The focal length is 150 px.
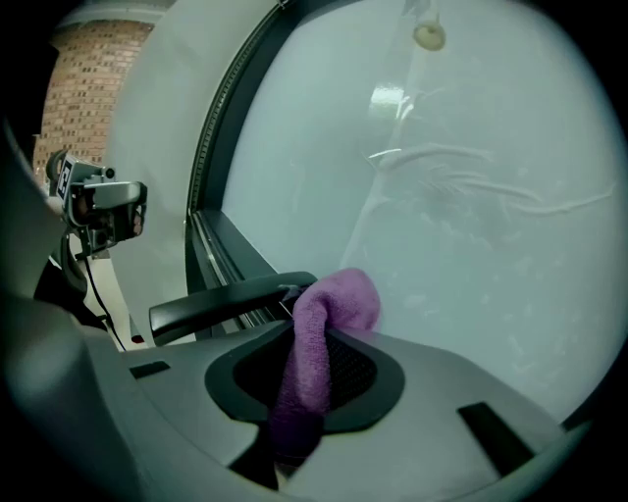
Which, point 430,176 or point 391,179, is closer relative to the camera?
point 430,176

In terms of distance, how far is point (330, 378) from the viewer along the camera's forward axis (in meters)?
0.083

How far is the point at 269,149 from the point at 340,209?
0.628ft

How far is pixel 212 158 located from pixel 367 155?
398 millimetres

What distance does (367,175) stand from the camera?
132 mm

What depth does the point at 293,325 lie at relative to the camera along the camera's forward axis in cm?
9.7

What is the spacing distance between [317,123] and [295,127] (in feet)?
0.144

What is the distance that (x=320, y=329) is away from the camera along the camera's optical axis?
95 mm

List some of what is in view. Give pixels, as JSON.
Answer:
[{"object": "black window handle", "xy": [227, 302]}, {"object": "cloth", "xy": [329, 315]}]

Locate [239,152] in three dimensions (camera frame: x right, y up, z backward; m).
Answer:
(-0.190, 0.245, -0.314)

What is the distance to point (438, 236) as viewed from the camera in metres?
0.099

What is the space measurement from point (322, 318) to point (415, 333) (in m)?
0.092

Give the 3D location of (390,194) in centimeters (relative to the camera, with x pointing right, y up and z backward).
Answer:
(6.8, 4.9, -12.1)

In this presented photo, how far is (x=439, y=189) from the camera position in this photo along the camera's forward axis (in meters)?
0.095

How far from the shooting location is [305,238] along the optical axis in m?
0.187

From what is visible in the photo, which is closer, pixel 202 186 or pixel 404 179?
pixel 404 179

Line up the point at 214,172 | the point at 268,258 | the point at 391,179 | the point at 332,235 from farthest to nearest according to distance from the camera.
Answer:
the point at 214,172
the point at 268,258
the point at 332,235
the point at 391,179

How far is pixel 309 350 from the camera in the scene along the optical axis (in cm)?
8.7
